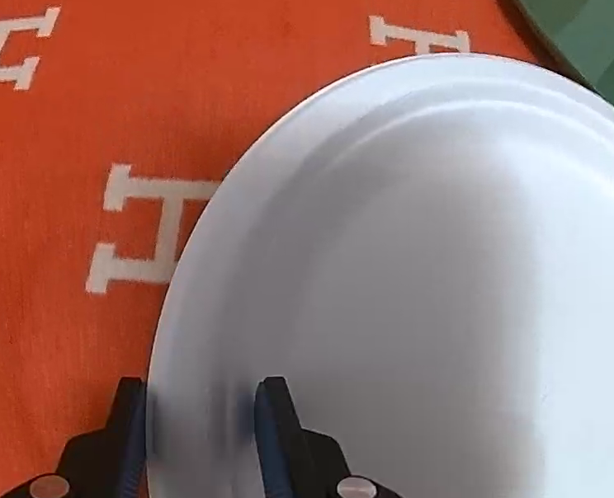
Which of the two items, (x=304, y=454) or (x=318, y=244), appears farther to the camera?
(x=318, y=244)

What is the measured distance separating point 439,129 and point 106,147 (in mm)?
112

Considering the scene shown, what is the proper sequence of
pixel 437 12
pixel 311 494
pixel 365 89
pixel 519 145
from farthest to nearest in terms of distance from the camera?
pixel 437 12 > pixel 519 145 > pixel 365 89 > pixel 311 494

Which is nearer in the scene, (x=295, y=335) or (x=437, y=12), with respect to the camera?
(x=295, y=335)

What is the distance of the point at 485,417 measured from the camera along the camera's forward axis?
0.154 metres

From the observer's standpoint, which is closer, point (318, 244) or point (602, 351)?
point (318, 244)

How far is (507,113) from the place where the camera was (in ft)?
0.549

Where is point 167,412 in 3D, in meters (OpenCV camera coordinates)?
(-0.032, 0.040, 0.114)

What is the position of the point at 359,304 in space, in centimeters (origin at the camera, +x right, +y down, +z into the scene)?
(1.6, 1.6, 14.9)

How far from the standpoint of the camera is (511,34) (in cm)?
21.0

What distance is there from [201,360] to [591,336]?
14.9cm

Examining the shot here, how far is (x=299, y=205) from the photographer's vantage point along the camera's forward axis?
14.1cm

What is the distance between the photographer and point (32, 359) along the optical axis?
13.2 centimetres

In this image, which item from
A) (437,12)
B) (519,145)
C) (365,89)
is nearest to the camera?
(365,89)

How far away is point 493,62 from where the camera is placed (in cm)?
16.7

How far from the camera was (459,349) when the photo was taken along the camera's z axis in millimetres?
157

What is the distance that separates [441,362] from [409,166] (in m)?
0.062

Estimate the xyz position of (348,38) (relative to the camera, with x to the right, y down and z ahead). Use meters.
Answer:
(0.020, -0.083, 0.191)

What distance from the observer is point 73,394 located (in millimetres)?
131

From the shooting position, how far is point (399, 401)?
14.5 cm

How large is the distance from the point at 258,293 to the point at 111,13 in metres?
0.134

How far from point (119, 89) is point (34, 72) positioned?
0.122 ft

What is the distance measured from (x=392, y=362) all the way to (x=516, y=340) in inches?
2.02
